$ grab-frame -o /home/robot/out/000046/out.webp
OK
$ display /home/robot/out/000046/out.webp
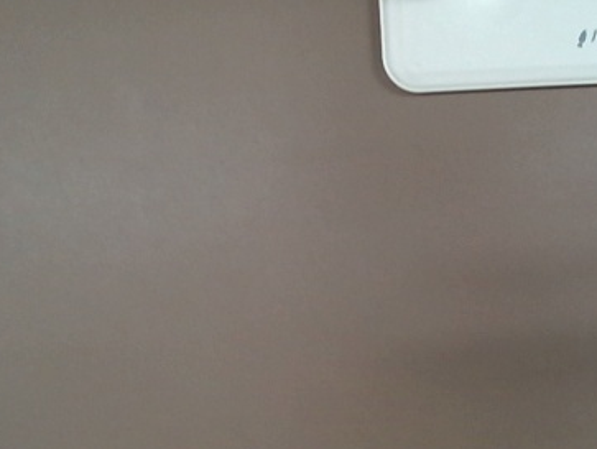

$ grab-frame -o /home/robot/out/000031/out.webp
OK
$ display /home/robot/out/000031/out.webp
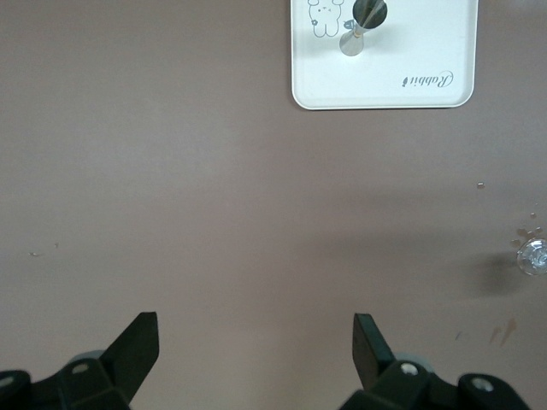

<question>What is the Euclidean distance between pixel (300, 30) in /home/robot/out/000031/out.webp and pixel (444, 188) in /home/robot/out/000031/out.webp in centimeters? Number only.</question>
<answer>37.3</answer>
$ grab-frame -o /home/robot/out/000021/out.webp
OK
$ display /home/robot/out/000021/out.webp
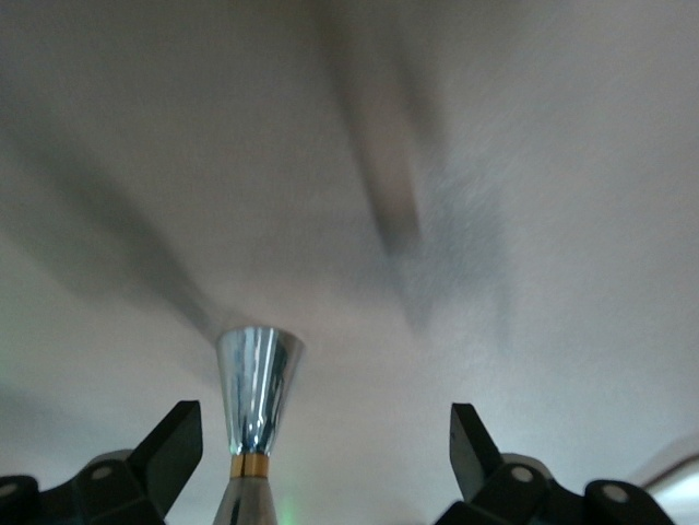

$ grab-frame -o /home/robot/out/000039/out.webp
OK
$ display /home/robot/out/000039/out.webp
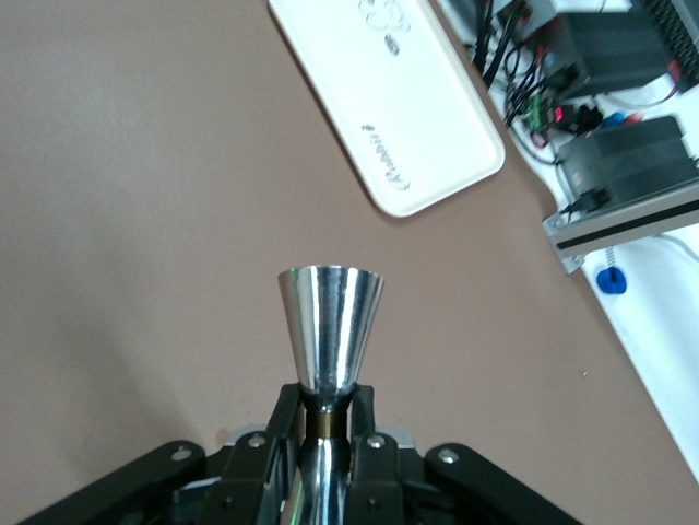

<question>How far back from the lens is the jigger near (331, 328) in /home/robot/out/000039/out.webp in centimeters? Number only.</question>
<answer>14.1</answer>
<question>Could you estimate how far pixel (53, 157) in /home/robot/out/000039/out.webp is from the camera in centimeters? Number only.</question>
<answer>35.2</answer>
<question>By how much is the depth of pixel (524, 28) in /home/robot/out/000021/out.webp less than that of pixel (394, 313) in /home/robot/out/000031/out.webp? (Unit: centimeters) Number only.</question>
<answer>52.8</answer>
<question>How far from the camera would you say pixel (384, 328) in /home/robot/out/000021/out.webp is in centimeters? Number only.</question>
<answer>18.8</answer>
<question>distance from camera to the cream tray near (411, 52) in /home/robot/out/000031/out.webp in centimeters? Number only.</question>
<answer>56.0</answer>
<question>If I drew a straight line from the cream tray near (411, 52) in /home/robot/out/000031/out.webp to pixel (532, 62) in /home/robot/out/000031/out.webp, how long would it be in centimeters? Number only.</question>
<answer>20.8</answer>
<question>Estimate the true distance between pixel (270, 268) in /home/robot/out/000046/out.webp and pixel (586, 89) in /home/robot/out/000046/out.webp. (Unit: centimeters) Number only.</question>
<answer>35.3</answer>
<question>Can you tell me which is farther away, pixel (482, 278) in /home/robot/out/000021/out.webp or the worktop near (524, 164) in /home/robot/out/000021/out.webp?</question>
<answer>pixel (482, 278) in /home/robot/out/000021/out.webp</answer>
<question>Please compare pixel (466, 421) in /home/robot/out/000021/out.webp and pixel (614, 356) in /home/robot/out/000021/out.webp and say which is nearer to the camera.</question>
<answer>pixel (466, 421) in /home/robot/out/000021/out.webp</answer>
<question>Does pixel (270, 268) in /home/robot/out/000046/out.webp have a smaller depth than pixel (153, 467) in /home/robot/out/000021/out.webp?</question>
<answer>No</answer>
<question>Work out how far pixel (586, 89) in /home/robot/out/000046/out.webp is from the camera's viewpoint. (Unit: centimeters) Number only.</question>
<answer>60.4</answer>
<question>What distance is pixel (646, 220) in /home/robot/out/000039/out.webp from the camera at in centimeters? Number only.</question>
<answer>46.9</answer>
